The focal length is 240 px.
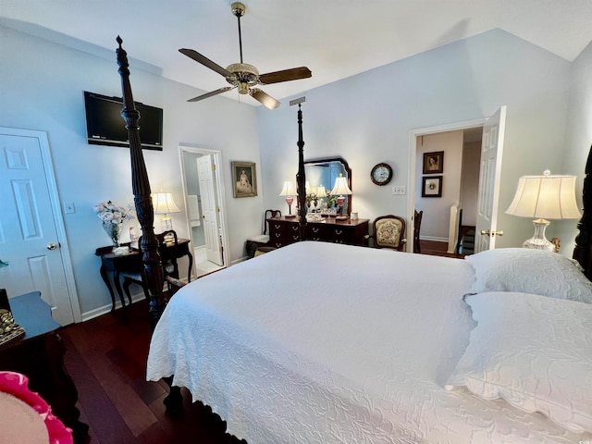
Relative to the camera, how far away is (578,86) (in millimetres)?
2057

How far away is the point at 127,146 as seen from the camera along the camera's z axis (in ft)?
9.37

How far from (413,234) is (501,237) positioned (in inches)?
40.1

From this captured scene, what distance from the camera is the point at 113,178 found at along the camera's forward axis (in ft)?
9.11

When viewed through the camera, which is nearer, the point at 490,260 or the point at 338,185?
the point at 490,260

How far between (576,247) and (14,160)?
4459 millimetres

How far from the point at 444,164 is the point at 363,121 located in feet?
8.77

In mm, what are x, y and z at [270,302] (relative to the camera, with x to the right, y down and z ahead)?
(-131, 418, 1248)

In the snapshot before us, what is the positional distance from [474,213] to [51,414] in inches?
271

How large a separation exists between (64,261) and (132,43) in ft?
7.58

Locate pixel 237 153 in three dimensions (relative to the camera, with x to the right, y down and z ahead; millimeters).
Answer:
(-1022, -1199, 4203)

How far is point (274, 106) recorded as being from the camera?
2420 mm

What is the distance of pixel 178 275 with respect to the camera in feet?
11.0

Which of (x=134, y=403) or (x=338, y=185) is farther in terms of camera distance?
(x=338, y=185)

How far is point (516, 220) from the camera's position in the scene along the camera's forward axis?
8.59 ft

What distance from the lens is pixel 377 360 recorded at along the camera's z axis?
0.83 meters

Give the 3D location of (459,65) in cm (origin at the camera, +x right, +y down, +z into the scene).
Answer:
(183, -176, 271)

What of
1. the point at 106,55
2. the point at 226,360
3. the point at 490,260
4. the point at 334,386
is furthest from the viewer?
the point at 106,55

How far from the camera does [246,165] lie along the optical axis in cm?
434

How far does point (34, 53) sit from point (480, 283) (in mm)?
3985

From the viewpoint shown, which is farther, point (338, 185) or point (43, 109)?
point (338, 185)

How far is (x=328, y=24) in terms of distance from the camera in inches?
89.0

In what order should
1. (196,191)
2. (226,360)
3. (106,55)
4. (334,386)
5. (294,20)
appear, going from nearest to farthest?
(334,386), (226,360), (294,20), (106,55), (196,191)
